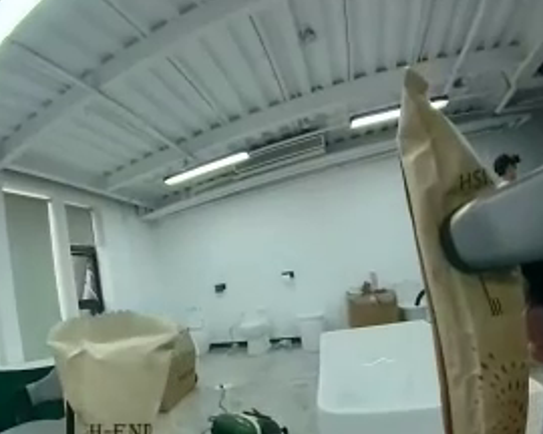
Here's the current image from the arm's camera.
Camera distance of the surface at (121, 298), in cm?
The camera is 412.9 cm from the surface at (121, 298).

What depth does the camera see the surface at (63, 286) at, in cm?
That's 309.2 cm.

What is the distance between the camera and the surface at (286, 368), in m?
Estimated at 3.441 m.

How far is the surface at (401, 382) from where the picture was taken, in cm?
That's 178.9 cm.

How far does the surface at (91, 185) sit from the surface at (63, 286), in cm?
~149.6 cm

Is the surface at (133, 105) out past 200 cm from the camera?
yep

